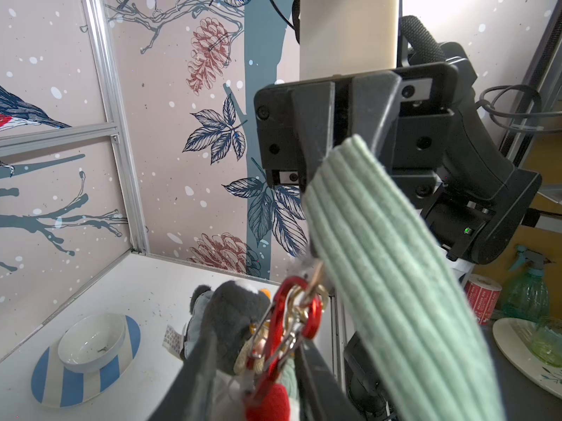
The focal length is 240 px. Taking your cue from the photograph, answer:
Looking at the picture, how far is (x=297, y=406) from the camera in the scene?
9.7 cm

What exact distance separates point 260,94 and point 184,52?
61.5cm

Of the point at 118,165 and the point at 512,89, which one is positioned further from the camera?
the point at 118,165

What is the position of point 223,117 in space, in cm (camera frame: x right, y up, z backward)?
(-16.2, 24.3, -64.3)

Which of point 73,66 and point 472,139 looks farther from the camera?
point 73,66

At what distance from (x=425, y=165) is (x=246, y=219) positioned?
0.655 meters

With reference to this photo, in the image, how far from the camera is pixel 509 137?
54.5 centimetres

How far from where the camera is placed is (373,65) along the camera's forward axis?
12.7cm

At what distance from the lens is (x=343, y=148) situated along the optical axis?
6.6 centimetres

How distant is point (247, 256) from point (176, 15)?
0.679m

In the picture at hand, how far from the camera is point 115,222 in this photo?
2.623 feet

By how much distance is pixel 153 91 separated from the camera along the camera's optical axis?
0.643m

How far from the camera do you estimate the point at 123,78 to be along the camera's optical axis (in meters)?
0.644

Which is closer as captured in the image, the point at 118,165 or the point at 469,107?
the point at 469,107

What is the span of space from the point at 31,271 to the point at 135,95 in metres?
0.527

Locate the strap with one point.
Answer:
(379, 272)

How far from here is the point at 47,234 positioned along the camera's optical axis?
0.579m

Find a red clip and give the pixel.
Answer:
(276, 328)

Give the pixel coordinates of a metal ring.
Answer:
[297,309]

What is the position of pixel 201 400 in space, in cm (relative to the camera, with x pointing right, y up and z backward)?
(-2.3, -5.2, -6.8)

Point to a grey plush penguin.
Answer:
(234,309)
